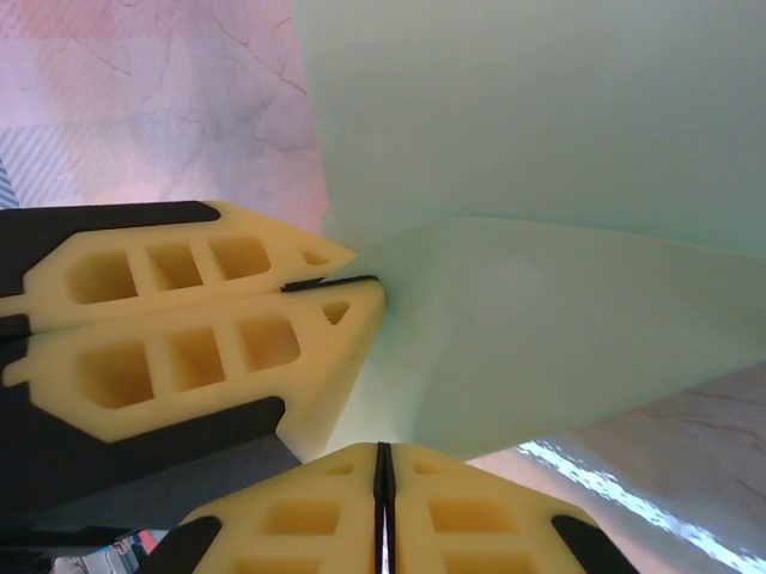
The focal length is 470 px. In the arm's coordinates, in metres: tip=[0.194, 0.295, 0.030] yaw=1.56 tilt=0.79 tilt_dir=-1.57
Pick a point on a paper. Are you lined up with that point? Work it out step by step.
Paper: pixel (524, 331)
Where the gripper would land if lowered vertically: (441, 421)
Error right in the picture ~ 0.016 m
Error up in the picture ~ 0.028 m
Picture right, in the arm's axes = (cos(yaw), sin(yaw)) = (cos(1.56), sin(1.56)) = (0.011, 1.000)
Picture up, in the arm's axes = (-sin(yaw), cos(yaw)) = (-1.000, 0.011)
Move = error right * picture right + error up * picture up = 0.016 * (0.011, 1.000) + 0.028 * (-1.000, 0.011) = (-0.028, 0.016) m
Target = tip + move = (0.194, 0.295) + (-0.028, 0.016) = (0.166, 0.311) m
Distance to move = sqrt((-0.028)**2 + 0.016**2) = 0.032 m
Lined up (within 0.02 m)? 0.032 >= 0.02, so no
